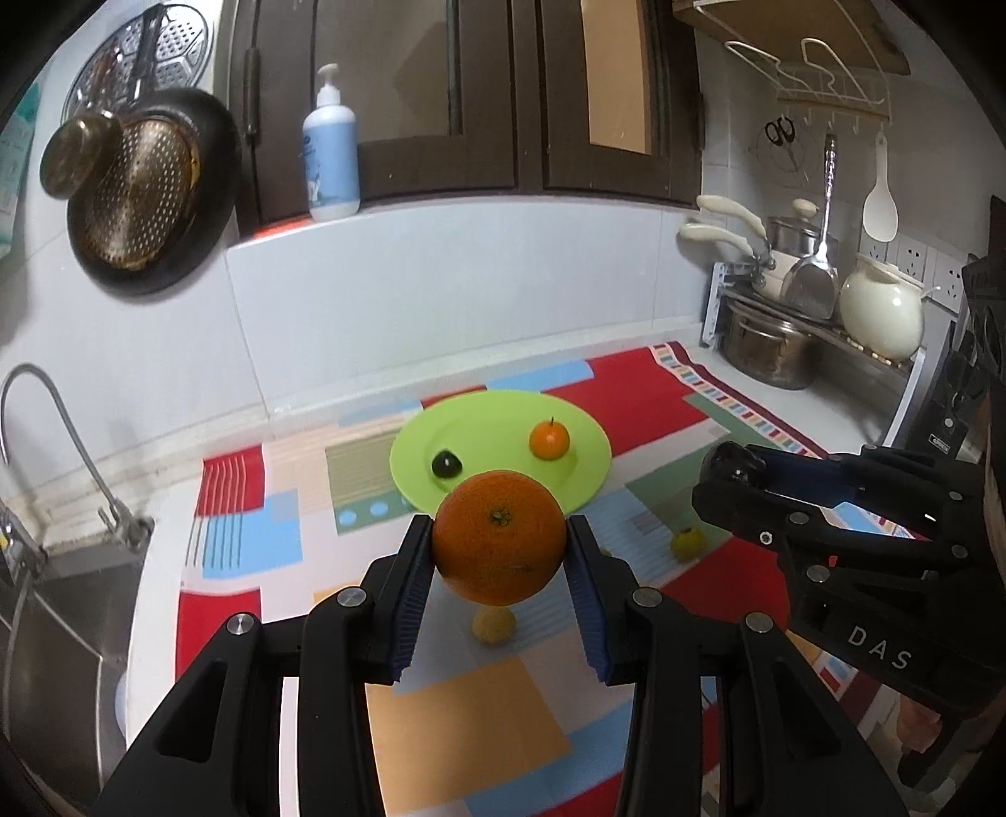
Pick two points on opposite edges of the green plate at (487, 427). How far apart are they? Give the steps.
Physical size ≈ 22.0 cm
Edge pixels: (390, 453), (610, 451)
Size in pixels = √((610 − 390)² + (453 − 451)²) = 220 px
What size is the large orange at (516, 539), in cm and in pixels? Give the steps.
Physical size ≈ 3.7 cm
Edge pixels: (433, 530), (565, 545)
Size in pixels = √((565 − 433)² + (545 − 530)²) = 133 px
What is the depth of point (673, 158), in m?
0.511
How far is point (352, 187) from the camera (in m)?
0.336
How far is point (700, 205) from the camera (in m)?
0.453
